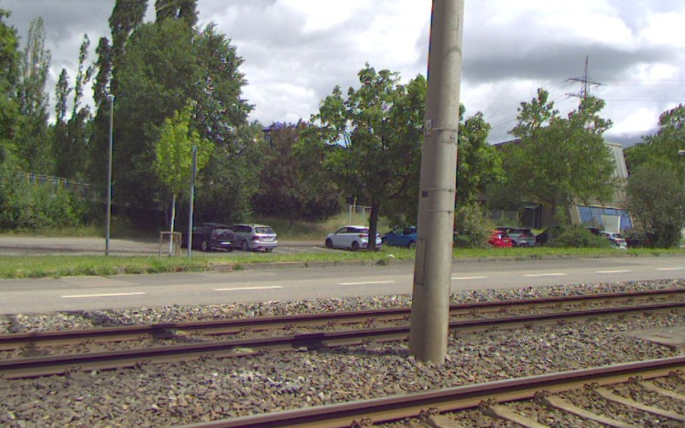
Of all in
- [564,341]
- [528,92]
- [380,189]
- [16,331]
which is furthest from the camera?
[528,92]

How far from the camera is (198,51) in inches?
1778

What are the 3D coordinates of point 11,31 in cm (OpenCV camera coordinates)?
(-1166, -617, 2605)

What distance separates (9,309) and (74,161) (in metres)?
61.2

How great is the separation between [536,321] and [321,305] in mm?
2782

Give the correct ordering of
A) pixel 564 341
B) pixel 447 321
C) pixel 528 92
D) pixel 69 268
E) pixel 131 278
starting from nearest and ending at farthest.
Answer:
pixel 564 341
pixel 447 321
pixel 131 278
pixel 69 268
pixel 528 92

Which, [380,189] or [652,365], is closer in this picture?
[652,365]

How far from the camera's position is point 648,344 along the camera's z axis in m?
9.10

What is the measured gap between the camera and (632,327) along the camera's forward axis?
991 centimetres

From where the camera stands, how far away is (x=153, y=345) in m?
6.94

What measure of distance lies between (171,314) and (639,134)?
65.9 metres

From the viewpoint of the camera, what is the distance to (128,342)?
7988 millimetres

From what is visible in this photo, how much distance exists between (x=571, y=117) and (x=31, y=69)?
163 feet

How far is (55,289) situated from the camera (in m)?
13.1

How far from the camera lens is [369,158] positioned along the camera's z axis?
98.5 feet

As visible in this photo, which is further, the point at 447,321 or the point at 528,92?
the point at 528,92

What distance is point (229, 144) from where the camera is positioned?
47.0 metres

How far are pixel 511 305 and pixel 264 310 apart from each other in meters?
3.98

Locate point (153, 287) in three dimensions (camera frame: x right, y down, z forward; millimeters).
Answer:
(-3399, 1272, 13517)

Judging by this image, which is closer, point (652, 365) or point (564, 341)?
point (652, 365)

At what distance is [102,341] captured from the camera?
787cm

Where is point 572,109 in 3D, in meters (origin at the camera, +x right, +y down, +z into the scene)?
(16.36, -7.20, 57.55)

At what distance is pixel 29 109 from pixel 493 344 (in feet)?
201
